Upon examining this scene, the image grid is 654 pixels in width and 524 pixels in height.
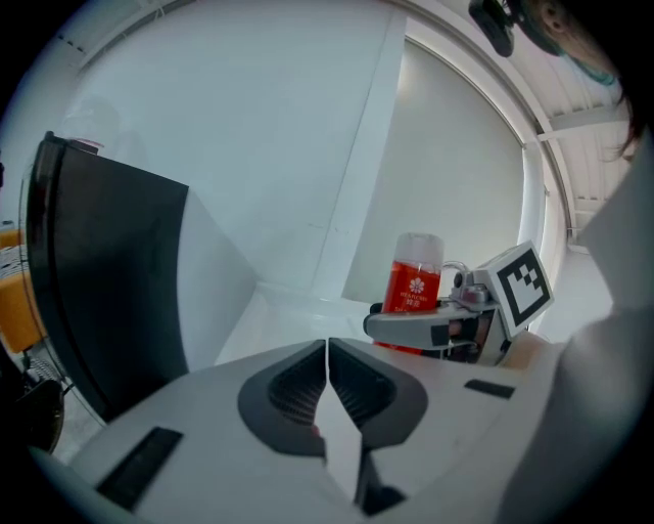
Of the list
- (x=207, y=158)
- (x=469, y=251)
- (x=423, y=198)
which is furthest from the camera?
(x=469, y=251)

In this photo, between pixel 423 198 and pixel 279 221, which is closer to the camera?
pixel 279 221

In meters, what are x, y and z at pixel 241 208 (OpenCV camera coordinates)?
(-0.225, -0.142, 0.365)

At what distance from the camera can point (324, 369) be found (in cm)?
9.6

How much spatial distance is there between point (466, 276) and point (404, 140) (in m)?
0.708

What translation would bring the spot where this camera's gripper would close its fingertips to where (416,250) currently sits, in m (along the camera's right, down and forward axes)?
(0.087, -0.066, 0.040)

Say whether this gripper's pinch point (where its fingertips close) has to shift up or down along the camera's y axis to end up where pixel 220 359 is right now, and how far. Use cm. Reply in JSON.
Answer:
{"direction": "down", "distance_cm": 9.1}

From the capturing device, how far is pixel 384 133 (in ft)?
1.212

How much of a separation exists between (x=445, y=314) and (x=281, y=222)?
38.7cm

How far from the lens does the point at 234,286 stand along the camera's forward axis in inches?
15.95

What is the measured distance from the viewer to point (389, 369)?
6.1 cm

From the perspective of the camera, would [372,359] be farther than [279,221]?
No

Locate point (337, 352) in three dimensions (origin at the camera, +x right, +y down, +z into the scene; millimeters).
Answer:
(7, 58, 91)

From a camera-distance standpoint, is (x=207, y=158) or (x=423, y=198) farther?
(x=423, y=198)

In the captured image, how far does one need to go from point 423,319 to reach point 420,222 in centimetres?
65.6

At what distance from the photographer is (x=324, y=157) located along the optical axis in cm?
36.7

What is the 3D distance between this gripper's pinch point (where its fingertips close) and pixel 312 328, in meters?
0.257

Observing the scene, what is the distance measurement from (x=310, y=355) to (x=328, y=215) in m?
0.369

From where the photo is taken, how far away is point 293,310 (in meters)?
0.393

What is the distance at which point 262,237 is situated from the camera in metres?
0.391

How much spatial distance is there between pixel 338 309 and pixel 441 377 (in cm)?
40.0

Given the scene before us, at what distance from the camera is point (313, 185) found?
0.381 metres

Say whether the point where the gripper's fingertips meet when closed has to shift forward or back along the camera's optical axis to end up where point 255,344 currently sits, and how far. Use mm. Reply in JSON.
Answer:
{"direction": "forward", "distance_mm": 129}

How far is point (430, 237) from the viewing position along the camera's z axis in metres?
0.148

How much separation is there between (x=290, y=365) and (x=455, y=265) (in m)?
0.477

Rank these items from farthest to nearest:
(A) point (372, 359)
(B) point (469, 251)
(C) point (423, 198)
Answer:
(B) point (469, 251)
(C) point (423, 198)
(A) point (372, 359)

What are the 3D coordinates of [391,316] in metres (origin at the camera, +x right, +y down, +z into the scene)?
(0.059, 0.050, 0.131)
